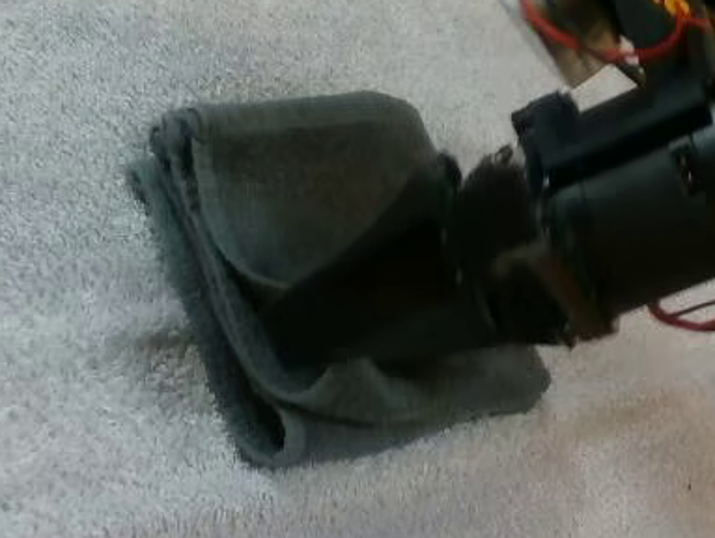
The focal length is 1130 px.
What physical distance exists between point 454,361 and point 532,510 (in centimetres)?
7.7

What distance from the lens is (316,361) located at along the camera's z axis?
0.41 meters

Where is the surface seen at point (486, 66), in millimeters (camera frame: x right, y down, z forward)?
(66, -104, 585)

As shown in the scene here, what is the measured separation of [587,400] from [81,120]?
0.858ft

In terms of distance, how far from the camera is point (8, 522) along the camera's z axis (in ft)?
1.14

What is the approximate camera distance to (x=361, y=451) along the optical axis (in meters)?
0.44

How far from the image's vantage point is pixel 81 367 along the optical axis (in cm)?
38.4

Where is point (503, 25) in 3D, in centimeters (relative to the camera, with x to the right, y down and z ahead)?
(7.8, -13.0, 60.9)

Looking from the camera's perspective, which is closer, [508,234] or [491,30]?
[508,234]

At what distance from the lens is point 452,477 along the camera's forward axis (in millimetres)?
462

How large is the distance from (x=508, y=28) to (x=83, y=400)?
1.102 feet

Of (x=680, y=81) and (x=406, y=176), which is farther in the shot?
(x=406, y=176)

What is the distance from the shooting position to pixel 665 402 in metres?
0.57

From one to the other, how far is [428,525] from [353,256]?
0.12 m

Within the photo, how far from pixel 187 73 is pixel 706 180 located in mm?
218

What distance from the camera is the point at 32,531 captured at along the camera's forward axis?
13.85 inches

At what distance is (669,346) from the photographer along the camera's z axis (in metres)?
0.59

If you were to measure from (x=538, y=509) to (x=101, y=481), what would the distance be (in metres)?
0.20

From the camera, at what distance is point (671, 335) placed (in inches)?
23.23

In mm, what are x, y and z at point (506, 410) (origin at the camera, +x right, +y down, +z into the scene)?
(65, 61, 487)

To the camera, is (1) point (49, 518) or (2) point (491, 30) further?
(2) point (491, 30)
